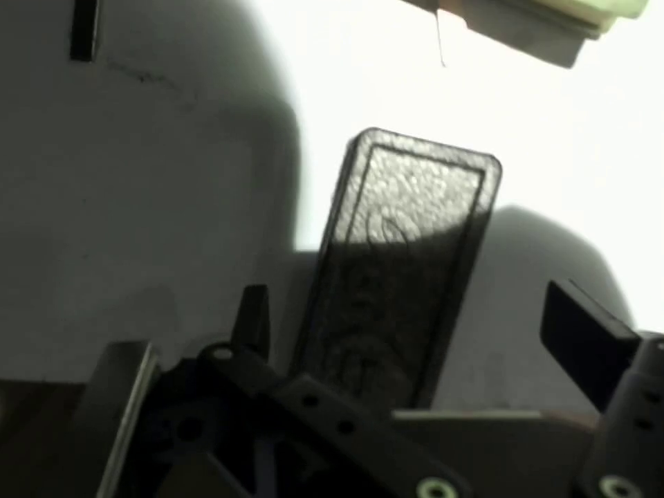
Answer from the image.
Q1. Compare the depth of the dark rectangular block near (422, 173) and the spot at (319, 462); which is closer to the camera?
A1. The spot at (319, 462).

Q2. The spot at (3, 353) or the spot at (250, 311), which one's closer?
A2. The spot at (250, 311).

Q3. Estimate how far from the lens the thin dark bar near (85, 30) is. (Unit: mm)
A3. 200 mm.

Q4. Find the distance between the spot at (477, 283) and the camera. (Unit: mm)
A4. 195 mm.

Q5. Need depth of the spot at (214, 212) from the camera. (Unit: mm)
A5. 205 mm.

Q6. Could you work out the distance between the thin dark bar near (85, 30) and the dark rectangular block near (422, 173) in mm?
A6. 145 mm.

Q7. Estimate the distance from the camera to the spot at (25, 169). (Unit: mm)
A7. 211 mm.

